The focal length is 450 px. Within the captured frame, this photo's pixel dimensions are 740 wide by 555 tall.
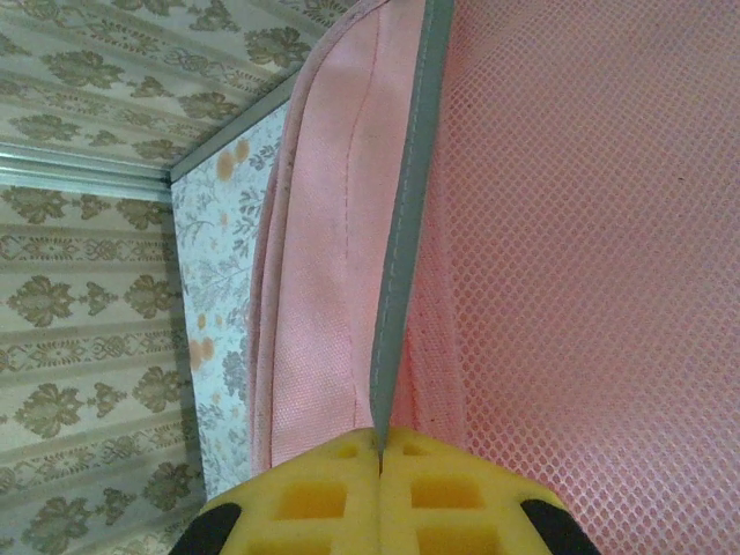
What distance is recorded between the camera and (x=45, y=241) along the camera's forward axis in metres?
0.604

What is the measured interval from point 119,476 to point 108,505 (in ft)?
0.119

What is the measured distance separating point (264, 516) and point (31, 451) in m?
0.663

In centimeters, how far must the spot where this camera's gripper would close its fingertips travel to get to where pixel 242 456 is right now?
53.0

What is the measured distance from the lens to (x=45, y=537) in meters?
0.546

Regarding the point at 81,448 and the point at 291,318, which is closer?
the point at 291,318

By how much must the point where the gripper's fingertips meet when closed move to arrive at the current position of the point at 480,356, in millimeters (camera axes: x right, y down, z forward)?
(27, -15, 25)

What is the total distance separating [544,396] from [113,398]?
674mm

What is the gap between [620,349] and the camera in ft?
0.348

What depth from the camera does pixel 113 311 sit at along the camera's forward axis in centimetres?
65.0

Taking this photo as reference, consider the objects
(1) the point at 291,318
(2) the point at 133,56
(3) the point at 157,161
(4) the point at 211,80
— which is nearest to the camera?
(1) the point at 291,318

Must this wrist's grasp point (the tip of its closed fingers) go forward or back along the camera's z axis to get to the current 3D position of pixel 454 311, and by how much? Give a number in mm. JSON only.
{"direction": "forward", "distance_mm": 29}

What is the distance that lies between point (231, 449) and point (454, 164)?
1.814ft

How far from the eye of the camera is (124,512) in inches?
24.07

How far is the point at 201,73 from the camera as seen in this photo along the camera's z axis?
1.612 ft

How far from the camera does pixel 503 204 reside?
124 mm

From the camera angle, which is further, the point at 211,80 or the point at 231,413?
the point at 231,413

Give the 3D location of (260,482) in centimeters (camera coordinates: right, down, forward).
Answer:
(-1.7, 3.2, 6.9)

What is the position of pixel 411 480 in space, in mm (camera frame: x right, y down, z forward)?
(6, 31, 70)

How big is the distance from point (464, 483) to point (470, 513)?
11 millimetres

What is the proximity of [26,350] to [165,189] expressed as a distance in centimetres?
29.9

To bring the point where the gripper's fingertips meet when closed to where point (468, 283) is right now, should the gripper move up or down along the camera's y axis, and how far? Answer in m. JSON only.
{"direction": "up", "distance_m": 0.034}

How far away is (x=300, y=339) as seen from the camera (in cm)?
13.1

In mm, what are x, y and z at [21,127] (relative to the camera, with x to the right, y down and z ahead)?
(-423, -180, 537)

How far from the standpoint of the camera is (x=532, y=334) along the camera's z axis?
11.4 cm

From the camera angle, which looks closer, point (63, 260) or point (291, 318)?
point (291, 318)

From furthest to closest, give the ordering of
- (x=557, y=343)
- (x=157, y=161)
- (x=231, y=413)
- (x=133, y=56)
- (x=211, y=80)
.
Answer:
(x=157, y=161), (x=231, y=413), (x=211, y=80), (x=133, y=56), (x=557, y=343)
